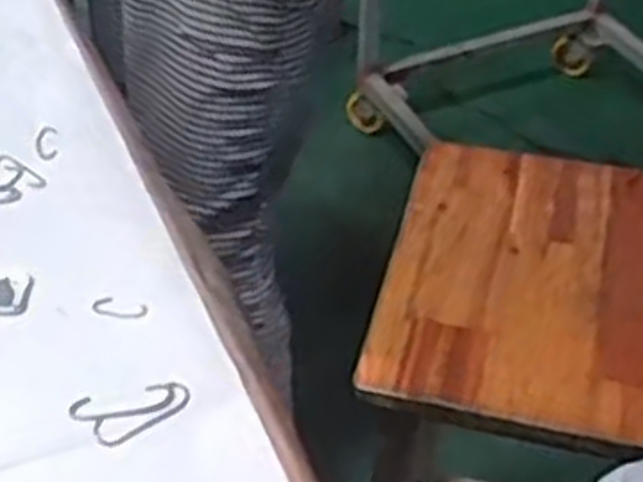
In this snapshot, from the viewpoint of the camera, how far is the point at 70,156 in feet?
2.429

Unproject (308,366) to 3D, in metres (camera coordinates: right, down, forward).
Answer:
(-0.018, 0.174, 1.608)

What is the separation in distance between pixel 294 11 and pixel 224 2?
0.228ft

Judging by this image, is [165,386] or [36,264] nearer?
[165,386]

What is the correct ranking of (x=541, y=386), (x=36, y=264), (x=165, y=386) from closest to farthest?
(x=165, y=386) → (x=36, y=264) → (x=541, y=386)

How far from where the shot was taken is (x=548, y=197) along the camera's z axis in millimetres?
974

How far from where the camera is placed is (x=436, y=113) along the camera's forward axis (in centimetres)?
221.1

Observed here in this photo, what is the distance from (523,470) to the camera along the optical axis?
53.05 inches

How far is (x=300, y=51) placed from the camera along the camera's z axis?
1085mm

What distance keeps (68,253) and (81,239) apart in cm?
1.4

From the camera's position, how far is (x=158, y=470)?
559mm

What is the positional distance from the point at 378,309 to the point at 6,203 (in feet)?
0.983

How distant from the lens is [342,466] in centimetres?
156.1

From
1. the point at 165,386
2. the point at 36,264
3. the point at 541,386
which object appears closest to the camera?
the point at 165,386

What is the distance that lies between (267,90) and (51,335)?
506 millimetres

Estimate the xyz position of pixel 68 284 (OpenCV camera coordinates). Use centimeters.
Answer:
(-14.5, 2.4, 65.4)

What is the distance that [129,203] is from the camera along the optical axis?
2.297ft

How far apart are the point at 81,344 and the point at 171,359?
54 millimetres

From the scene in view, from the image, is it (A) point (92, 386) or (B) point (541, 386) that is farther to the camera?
(B) point (541, 386)

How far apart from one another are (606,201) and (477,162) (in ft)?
0.381

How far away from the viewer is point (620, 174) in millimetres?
1007

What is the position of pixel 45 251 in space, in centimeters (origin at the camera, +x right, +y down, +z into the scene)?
(-16.4, 0.6, 67.4)
